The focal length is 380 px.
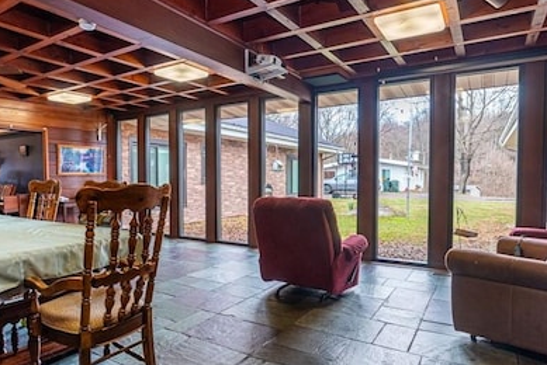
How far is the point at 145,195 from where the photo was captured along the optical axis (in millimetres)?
1791

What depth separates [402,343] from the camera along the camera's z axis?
2745 mm

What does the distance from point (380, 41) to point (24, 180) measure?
7620 mm

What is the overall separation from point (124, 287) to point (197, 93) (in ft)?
16.9

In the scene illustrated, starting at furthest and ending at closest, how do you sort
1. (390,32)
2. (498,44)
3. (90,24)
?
(498,44) → (390,32) → (90,24)

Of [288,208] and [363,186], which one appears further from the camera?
[363,186]

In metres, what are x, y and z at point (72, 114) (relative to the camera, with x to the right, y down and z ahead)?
(-4.10, -1.37, 7.46)

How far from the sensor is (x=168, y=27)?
3.19 m

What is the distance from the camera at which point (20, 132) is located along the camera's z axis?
26.1 ft

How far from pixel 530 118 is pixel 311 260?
319 cm

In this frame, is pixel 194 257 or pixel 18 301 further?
pixel 194 257

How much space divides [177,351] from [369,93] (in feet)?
14.3

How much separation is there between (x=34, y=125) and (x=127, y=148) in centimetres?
185

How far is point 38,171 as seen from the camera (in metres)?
7.45

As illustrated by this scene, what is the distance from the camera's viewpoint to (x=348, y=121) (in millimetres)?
5941

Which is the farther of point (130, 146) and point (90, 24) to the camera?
point (130, 146)

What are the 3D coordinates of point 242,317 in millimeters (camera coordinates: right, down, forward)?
(-274, 1165, 3157)

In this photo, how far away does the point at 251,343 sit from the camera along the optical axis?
267 cm

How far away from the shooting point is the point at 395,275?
4665 mm

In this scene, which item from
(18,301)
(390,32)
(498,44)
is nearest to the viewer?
(18,301)

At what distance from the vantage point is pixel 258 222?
141 inches

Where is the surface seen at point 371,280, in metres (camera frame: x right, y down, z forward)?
(1.13, 1.15, 4.46)

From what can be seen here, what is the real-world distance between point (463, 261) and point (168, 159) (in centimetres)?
604
